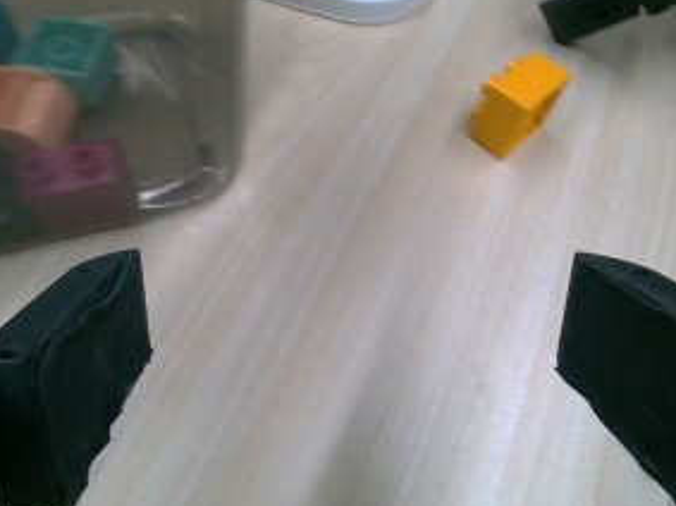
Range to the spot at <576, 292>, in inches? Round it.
4
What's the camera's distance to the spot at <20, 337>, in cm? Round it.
7
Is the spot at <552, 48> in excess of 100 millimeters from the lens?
yes
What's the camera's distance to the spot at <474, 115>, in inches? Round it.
9
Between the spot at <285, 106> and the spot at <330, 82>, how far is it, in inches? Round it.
1
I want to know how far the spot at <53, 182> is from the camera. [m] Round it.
0.17
